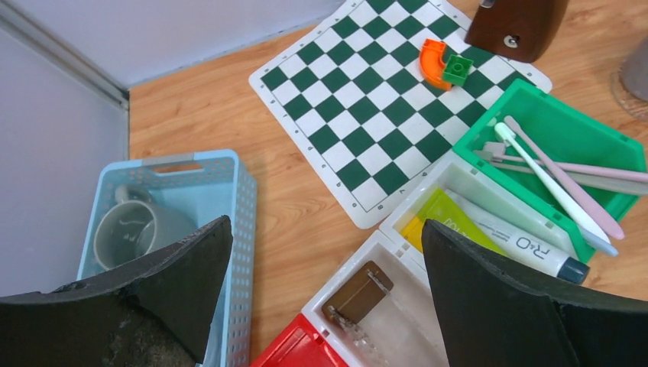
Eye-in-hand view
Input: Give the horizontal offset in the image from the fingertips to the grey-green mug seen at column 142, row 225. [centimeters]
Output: I'd say 25.8 cm to the left.
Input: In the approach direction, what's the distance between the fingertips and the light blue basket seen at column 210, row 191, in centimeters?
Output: Looks like 22.9 cm.
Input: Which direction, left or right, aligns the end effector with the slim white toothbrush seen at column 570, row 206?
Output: Going by the photo, right.
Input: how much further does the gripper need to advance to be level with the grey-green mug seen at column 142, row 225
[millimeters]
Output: Still 162 mm.
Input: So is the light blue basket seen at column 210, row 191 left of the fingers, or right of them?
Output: Should be left.
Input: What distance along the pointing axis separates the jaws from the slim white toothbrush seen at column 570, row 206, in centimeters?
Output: The slim white toothbrush seen at column 570, row 206 is 12.5 cm ahead.
